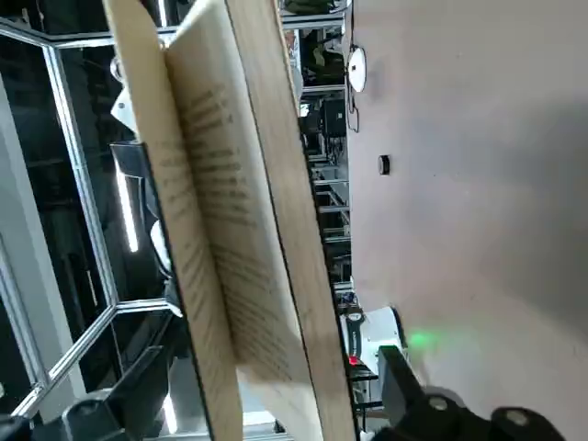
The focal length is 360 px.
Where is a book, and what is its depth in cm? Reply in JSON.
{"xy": [215, 106], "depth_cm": 13.4}
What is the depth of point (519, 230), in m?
0.460
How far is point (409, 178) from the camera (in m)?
0.846
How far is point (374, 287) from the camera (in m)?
1.281
